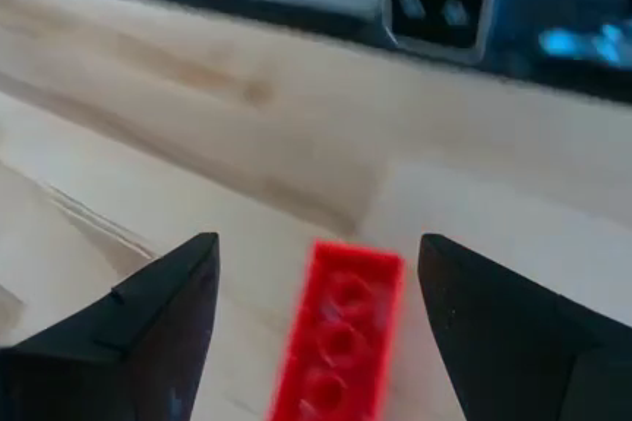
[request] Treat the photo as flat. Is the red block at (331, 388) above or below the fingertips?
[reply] below
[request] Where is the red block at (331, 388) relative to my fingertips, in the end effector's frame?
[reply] 4 mm to the right; 55 mm down; 17 mm forward
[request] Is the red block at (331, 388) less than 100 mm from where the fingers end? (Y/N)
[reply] Y
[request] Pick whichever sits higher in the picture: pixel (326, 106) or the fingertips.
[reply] pixel (326, 106)
